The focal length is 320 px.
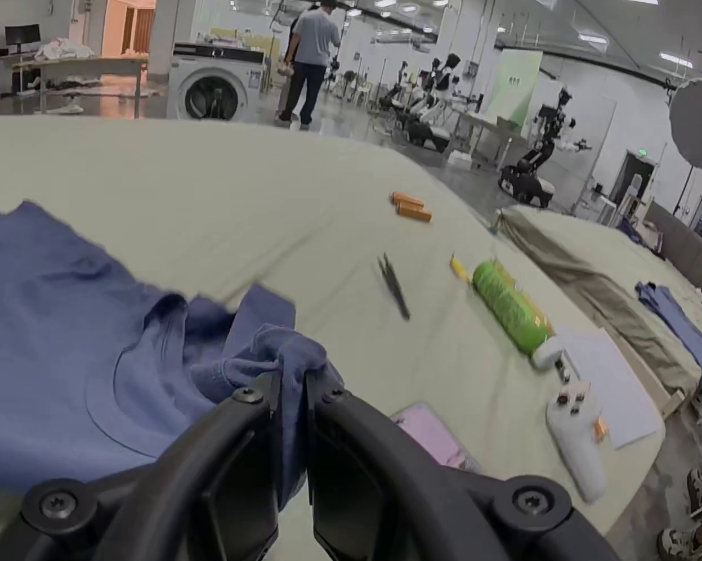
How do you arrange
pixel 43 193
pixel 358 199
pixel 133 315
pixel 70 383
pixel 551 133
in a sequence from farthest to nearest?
pixel 551 133 → pixel 358 199 → pixel 43 193 → pixel 133 315 → pixel 70 383

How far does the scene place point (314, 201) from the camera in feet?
1.833

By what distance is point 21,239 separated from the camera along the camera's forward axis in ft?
0.827

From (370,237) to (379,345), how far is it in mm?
222

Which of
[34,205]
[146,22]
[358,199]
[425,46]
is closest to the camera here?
[34,205]

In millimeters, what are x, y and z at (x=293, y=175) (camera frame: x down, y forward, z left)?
(-222, 642, 119)

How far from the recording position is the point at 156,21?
13.152 ft

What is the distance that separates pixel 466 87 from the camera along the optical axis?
592.2cm

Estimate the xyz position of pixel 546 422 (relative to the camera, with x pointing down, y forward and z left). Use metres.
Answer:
(0.158, 0.291, -0.215)

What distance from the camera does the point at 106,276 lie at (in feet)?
0.903

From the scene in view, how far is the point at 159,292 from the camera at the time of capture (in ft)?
0.897

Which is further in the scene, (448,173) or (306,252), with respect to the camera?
(448,173)

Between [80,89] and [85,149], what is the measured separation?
6059 mm

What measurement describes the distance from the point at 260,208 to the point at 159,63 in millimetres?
6903

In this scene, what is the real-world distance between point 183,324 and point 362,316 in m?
0.191

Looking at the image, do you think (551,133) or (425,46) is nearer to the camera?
(551,133)

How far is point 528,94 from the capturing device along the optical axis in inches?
154.23

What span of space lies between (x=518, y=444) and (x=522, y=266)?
423mm

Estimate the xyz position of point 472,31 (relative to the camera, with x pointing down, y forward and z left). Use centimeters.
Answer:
(-510.5, 515.4, -283.5)

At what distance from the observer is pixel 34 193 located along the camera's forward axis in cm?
32.7

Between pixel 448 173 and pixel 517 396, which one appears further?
pixel 448 173

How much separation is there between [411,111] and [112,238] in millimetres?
5712

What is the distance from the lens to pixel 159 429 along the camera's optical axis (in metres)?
0.185
